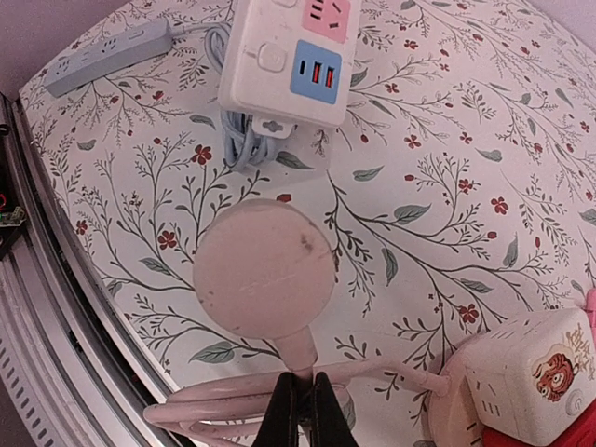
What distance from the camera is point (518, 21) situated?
325 millimetres

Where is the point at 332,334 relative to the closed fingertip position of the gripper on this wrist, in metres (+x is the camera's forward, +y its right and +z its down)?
(0.111, 0.021, 0.023)

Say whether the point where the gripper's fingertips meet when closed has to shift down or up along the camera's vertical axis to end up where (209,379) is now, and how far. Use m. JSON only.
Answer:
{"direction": "down", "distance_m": 0.056}

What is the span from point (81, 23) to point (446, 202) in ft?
1.890

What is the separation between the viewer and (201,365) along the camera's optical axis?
0.653 feet

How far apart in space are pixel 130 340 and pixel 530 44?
22.20 inches

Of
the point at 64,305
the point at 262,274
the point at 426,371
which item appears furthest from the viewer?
the point at 64,305

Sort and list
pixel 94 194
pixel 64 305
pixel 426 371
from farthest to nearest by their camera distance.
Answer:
pixel 94 194 → pixel 64 305 → pixel 426 371

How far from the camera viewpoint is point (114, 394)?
189 mm

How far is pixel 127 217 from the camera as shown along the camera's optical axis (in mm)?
239

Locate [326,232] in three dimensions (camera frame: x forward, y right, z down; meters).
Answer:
(0.229, 0.019, 0.007)

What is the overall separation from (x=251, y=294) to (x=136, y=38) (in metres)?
0.349

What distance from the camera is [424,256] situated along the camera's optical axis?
8.66 inches

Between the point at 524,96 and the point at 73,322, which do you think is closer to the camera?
the point at 73,322

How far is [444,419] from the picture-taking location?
6.46 inches

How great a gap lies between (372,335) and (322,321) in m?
0.035

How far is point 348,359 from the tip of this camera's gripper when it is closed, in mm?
117

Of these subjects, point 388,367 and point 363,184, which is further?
point 363,184

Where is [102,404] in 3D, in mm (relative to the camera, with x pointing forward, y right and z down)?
(187, -153, 142)

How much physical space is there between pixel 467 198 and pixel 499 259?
2.20 inches

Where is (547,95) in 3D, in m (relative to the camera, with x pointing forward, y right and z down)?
(0.274, 0.291, -0.149)

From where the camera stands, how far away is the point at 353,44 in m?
0.183

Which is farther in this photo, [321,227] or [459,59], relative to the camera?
[459,59]

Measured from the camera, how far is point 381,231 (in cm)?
22.7

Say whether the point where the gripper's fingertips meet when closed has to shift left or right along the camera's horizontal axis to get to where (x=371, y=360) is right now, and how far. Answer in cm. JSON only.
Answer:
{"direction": "right", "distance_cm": 4.6}

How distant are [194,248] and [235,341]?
0.246 ft

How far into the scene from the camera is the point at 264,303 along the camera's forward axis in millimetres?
75
